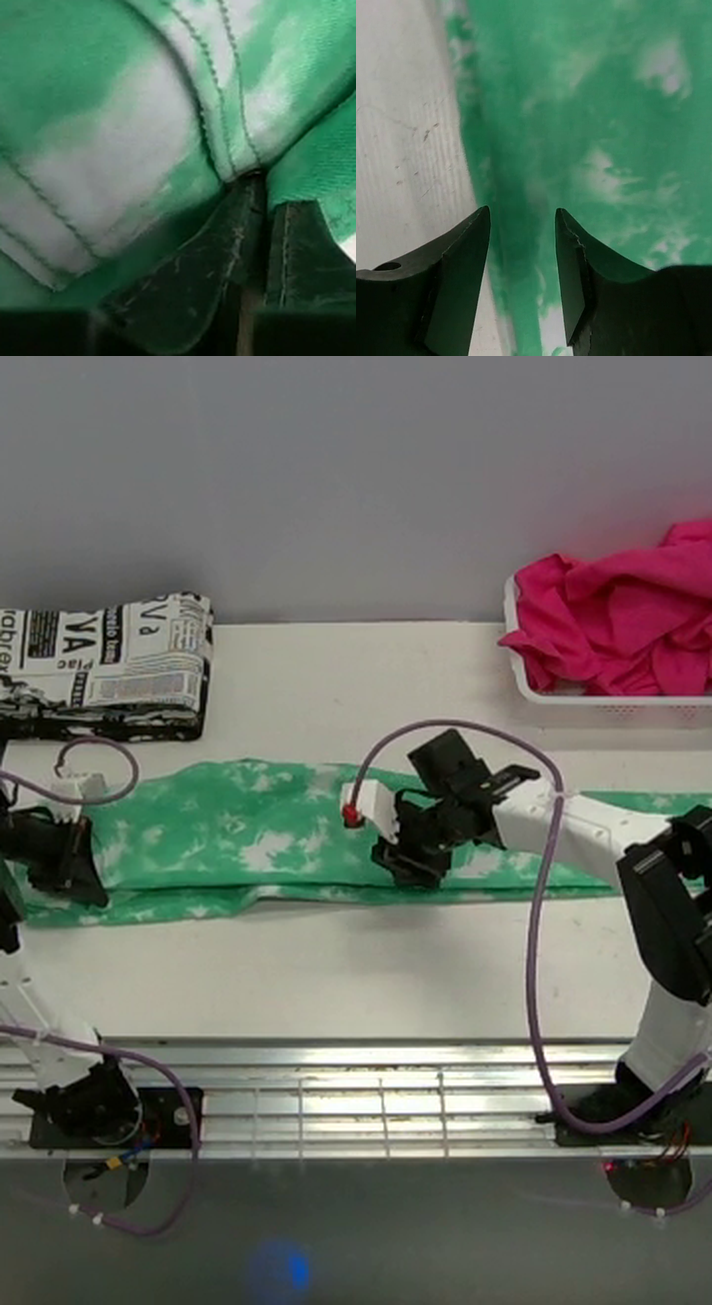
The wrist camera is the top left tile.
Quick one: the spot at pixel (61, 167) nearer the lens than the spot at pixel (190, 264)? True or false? False
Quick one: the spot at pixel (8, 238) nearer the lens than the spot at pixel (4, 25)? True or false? False
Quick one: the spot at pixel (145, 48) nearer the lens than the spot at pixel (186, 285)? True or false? False
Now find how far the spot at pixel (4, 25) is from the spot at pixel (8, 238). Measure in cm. About 4.3 cm
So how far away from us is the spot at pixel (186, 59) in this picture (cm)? About 13.0 cm
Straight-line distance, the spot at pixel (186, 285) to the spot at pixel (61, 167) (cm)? About 5.1 cm
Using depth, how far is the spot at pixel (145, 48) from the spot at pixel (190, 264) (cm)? About 4.6 cm
